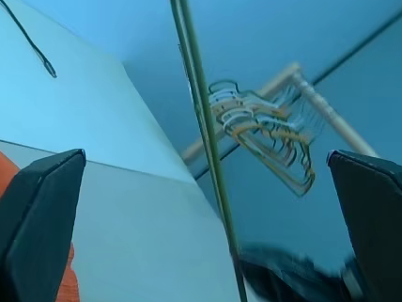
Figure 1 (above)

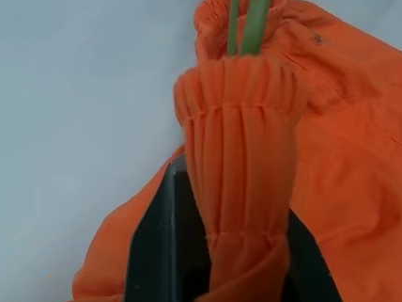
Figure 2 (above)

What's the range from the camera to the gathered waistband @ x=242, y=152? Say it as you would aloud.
sixty-two millimetres

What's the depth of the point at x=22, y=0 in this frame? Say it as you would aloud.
three hundred sixty-two millimetres

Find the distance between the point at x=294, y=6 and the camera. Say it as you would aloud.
two hundred forty-eight millimetres

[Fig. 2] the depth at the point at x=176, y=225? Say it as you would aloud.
sixty-two millimetres

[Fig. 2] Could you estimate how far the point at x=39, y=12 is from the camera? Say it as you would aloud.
three hundred fifty millimetres

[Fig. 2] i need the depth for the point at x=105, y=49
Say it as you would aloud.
three hundred fourteen millimetres

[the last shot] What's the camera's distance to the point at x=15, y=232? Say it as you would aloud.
two hundred fifty-five millimetres

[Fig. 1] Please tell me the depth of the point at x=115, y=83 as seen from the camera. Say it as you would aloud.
eight hundred nineteen millimetres

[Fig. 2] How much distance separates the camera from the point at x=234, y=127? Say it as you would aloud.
sixty-one millimetres

